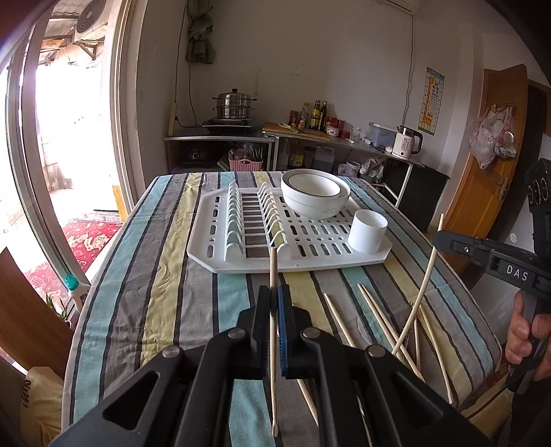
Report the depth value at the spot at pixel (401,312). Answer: Approximately 28.3 centimetres.
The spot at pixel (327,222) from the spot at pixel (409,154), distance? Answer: They're about 127.0 centimetres apart.
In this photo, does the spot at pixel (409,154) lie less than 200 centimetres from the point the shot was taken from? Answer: yes
